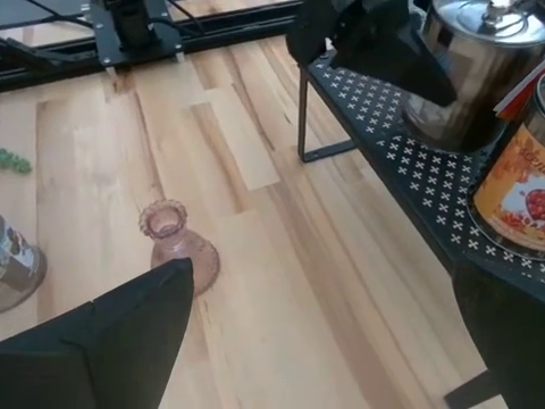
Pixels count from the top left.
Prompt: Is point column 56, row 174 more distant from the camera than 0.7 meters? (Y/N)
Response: N

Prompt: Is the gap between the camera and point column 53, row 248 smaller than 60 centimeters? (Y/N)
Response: Y

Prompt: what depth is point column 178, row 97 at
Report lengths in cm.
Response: Its depth is about 54.6 centimeters.

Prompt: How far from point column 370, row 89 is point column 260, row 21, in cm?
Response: Estimated: 41.0 centimeters.

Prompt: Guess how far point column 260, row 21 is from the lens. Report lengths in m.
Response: That's 0.660 meters.

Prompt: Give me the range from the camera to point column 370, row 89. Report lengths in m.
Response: The depth is 0.333 meters.

